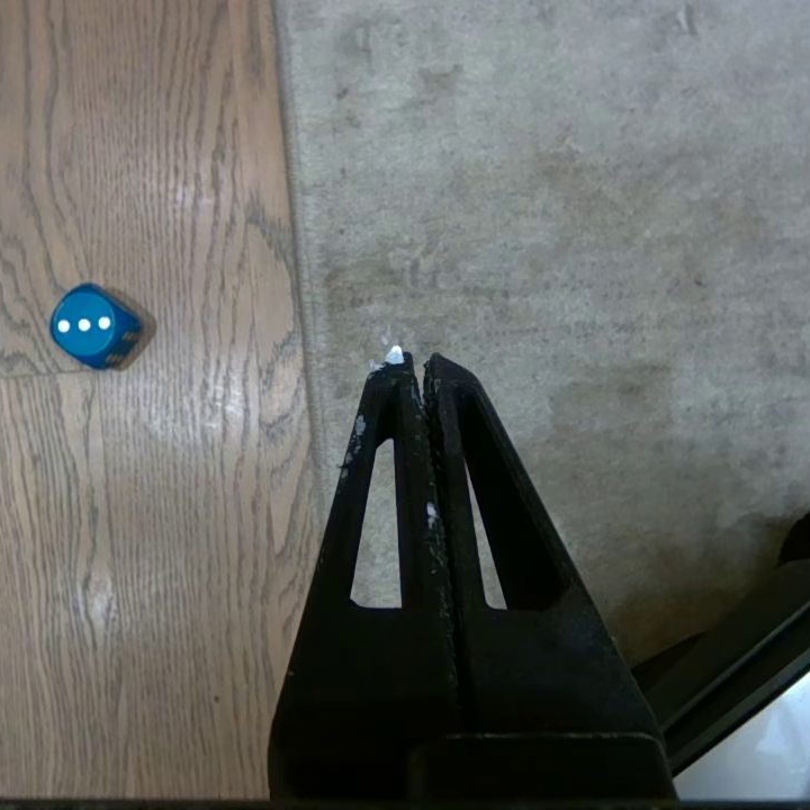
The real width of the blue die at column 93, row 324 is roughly 5.8 cm.
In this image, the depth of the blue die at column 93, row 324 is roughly 51.8 cm.
